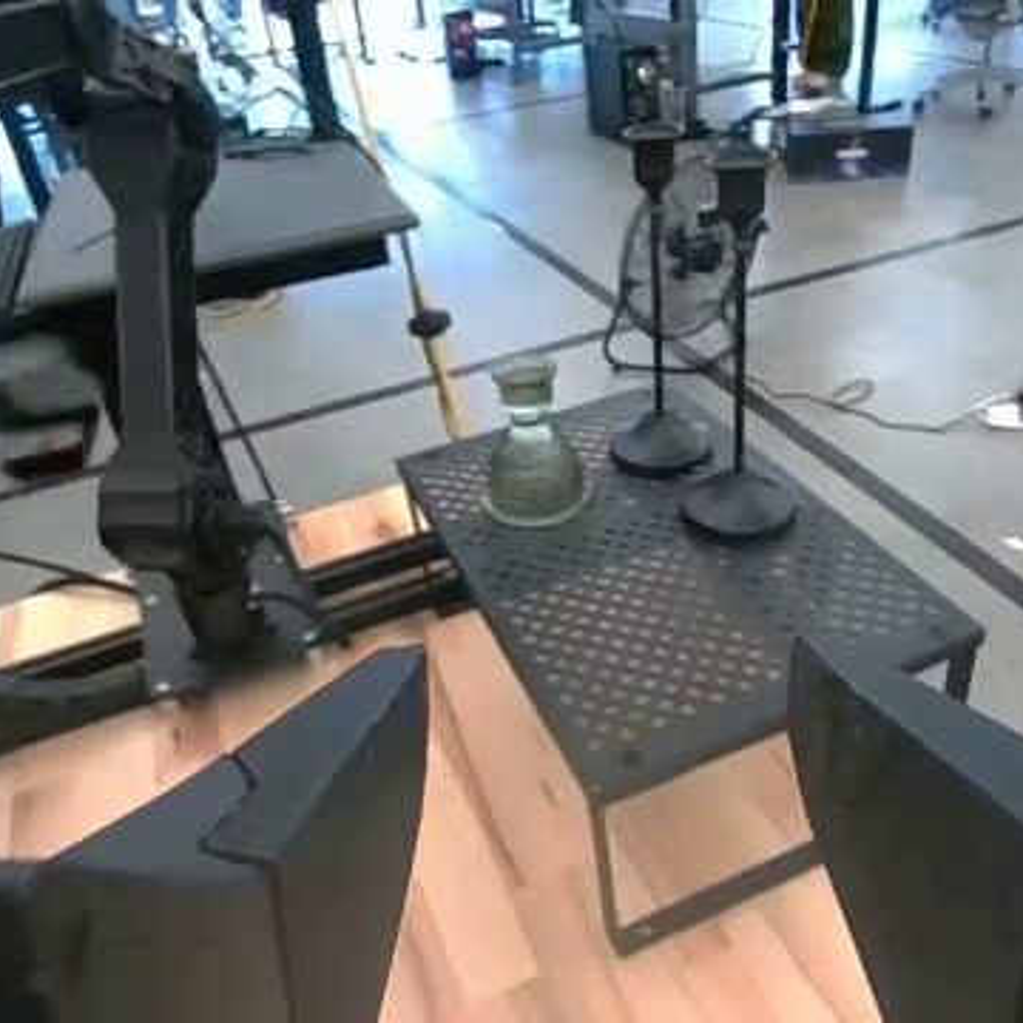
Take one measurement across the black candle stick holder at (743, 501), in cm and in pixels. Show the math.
Actual span ≈ 21.3 cm
Edge pixels: (740, 143), (740, 541)
Span in the image = 541 - 143 = 398 px
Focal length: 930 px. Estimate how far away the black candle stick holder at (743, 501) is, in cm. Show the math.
Depth = focal length * actual span / span in the image = 930 * 21.3 / 398 = 49.8 cm
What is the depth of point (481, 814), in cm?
56.2
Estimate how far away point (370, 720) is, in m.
0.080
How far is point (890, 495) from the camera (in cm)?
219.3
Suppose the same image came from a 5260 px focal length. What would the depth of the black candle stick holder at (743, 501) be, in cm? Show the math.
Depth = focal length * actual span / span in the image = 5260 * 21.3 / 398 = 281.5 cm
